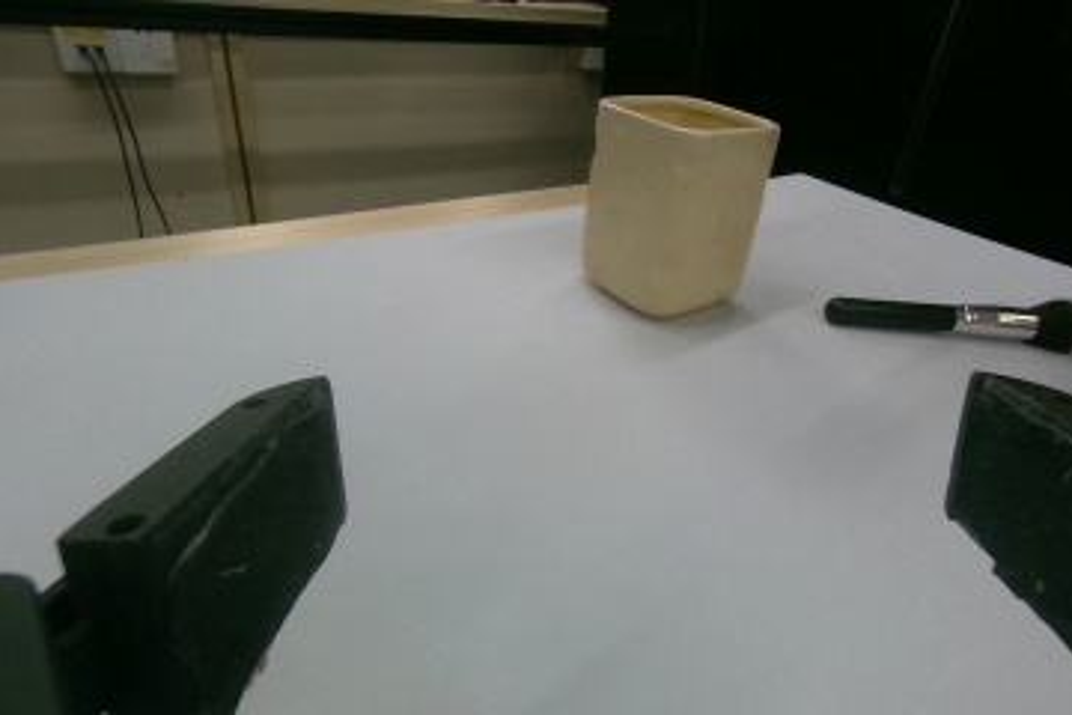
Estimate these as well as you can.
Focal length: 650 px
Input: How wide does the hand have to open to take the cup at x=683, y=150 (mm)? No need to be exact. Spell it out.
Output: ninety-seven millimetres
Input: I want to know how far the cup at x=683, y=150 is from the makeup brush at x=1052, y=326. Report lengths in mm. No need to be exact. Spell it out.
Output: two hundred fifty-eight millimetres
